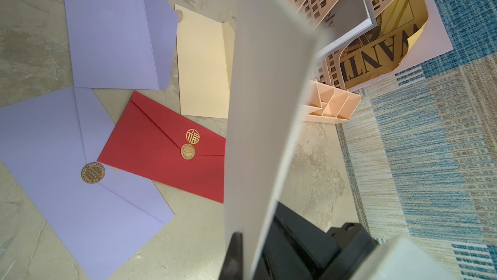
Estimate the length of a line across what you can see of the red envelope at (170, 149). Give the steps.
Physical size ~ 10.8 cm
Edge pixels: (159, 182), (183, 116)
Size in pixels = sqrt((183 - 159)**2 + (182 - 116)**2) = 70 px
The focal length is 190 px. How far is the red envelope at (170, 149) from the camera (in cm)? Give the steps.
Distance from the camera = focal length * physical size / size in pixels = 190 * 10.8 / 70 = 29.3 cm
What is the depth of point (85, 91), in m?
0.264
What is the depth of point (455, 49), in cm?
48.5
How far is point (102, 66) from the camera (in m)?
0.283
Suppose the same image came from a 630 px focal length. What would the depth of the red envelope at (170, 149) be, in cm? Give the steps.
Distance from the camera = focal length * physical size / size in pixels = 630 * 10.8 / 70 = 97.2 cm
